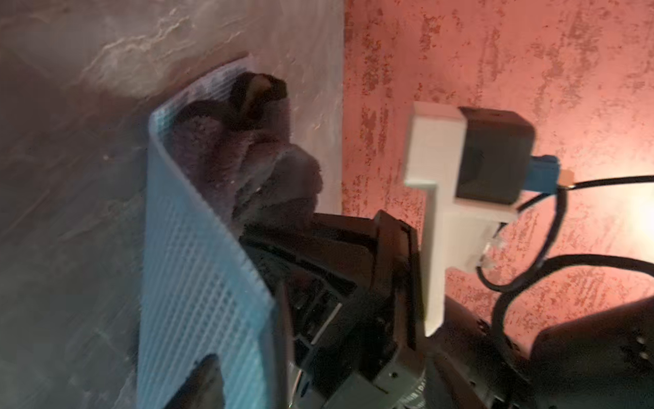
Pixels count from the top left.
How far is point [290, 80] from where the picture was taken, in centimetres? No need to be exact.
27
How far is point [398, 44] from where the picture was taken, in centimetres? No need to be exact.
46
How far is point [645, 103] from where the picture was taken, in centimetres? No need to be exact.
43
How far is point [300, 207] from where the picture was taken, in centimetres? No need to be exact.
18
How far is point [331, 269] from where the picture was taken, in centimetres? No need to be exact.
16
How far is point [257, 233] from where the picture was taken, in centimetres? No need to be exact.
17
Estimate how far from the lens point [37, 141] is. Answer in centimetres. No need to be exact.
10
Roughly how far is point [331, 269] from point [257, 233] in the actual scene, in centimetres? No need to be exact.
4
